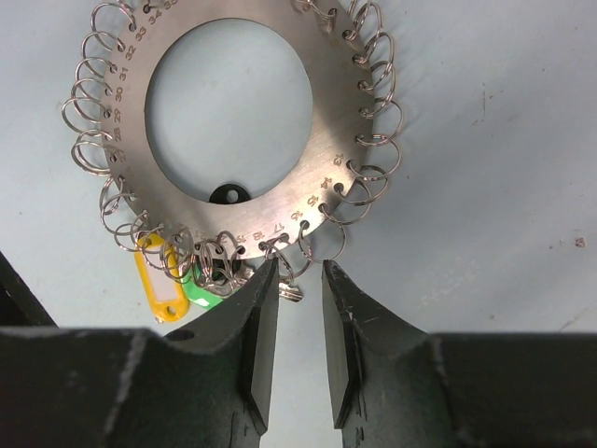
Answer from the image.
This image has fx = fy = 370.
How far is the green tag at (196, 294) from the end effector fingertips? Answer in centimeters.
7.8 cm.
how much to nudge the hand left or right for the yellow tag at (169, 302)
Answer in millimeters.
Left 74 mm.
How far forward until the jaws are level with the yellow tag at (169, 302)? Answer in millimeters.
14 mm.
